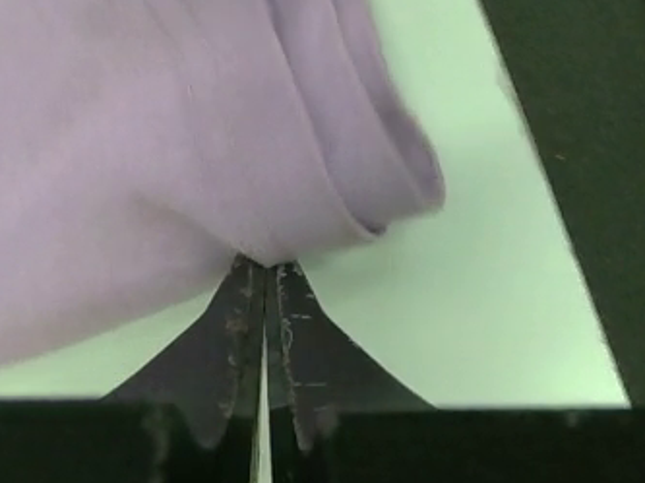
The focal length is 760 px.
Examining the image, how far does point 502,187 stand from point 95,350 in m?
0.092

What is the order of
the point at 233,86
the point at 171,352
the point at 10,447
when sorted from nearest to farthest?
the point at 10,447
the point at 171,352
the point at 233,86

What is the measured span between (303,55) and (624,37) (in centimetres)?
5.8

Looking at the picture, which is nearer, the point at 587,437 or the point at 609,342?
the point at 587,437

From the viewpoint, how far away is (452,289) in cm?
14.9

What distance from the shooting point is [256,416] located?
77 mm

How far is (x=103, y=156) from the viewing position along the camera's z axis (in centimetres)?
14.1

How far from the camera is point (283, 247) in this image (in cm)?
14.3

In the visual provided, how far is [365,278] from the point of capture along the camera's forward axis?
150 mm

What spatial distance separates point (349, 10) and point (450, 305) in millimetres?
60

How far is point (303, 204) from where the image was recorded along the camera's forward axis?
0.456 ft

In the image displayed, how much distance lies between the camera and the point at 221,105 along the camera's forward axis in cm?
13.6

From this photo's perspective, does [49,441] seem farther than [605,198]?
No

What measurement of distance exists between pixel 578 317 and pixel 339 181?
5.3cm

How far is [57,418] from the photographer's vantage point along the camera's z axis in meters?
0.033

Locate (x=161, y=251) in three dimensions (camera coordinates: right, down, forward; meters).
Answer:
(-0.032, 0.002, 0.147)

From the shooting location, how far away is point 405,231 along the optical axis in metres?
0.147

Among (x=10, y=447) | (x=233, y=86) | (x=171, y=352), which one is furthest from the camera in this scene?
(x=233, y=86)

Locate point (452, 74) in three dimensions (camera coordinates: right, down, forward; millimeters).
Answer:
(23, -30, 135)

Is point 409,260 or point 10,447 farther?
point 409,260

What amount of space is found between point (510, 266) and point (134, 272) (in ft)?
0.241

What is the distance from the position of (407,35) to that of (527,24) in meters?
0.023

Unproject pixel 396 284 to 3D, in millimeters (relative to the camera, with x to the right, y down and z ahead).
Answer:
(14, 8, 150)
